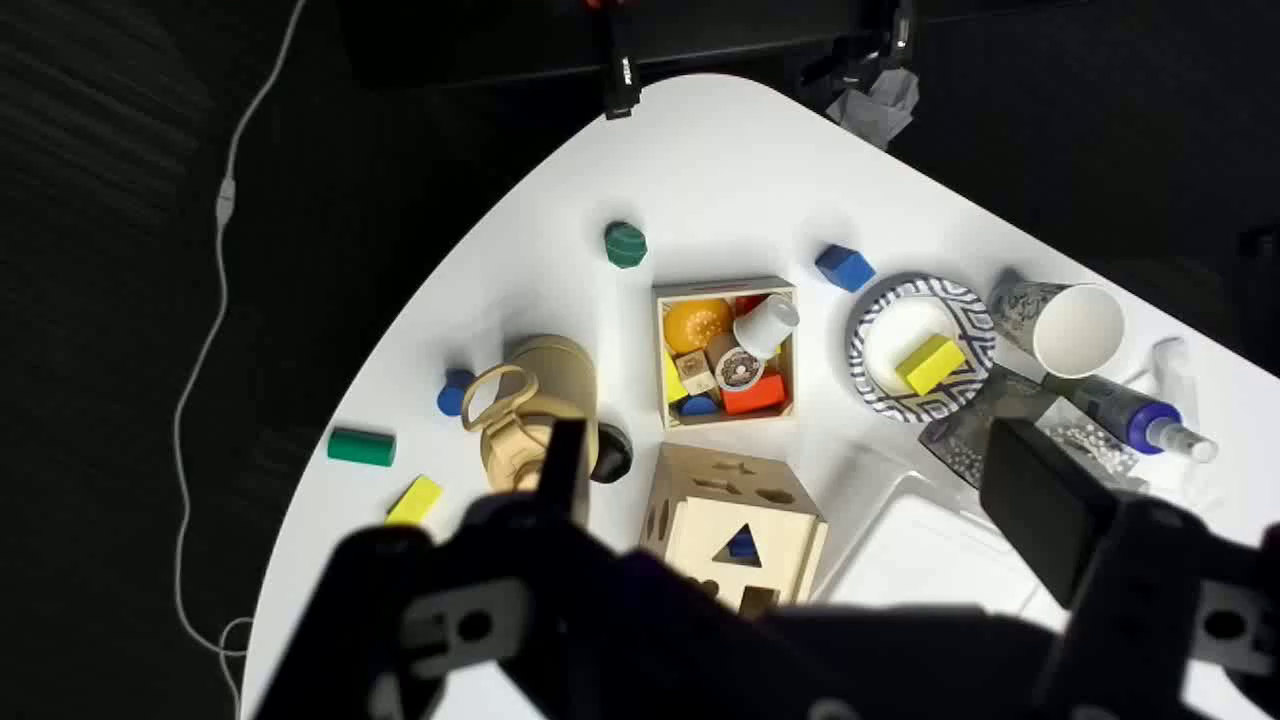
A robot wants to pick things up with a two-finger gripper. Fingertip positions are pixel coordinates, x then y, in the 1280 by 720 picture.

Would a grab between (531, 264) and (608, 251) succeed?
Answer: No

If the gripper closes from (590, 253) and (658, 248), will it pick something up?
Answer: Yes

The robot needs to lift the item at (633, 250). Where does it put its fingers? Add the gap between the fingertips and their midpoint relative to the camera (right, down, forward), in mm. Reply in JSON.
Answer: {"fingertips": [[600, 263], [649, 225]], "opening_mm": 59, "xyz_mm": [-20, -113, 698]}

